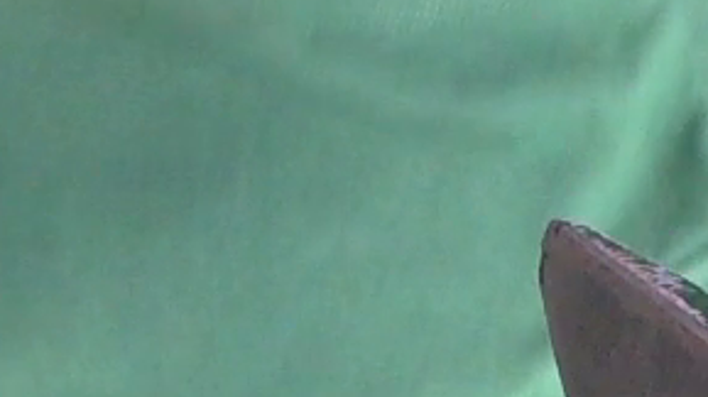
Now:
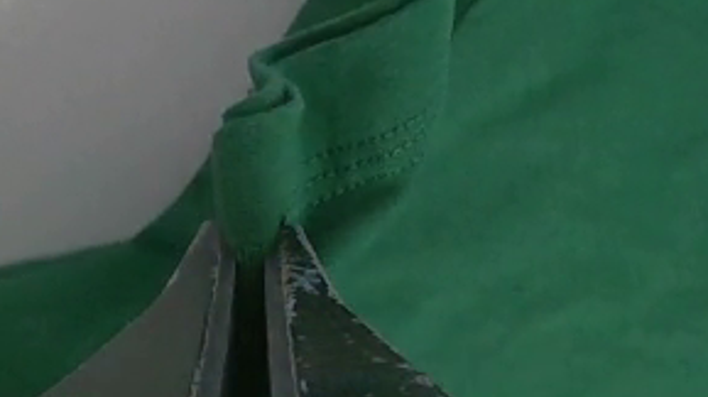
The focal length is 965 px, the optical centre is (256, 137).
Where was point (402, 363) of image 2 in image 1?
on the gripper
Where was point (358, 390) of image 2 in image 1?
on the gripper
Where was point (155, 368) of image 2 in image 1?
on the gripper
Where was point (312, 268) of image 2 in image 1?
on the gripper
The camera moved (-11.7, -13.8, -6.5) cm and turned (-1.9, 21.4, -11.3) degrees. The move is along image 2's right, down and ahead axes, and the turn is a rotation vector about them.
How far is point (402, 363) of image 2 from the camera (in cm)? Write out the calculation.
In image 1: it moves with the camera, so can't triangulate
Depth ≈ 8.9 cm
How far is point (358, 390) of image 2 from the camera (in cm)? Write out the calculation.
In image 1: it moves with the camera, so can't triangulate
Depth ≈ 8.2 cm
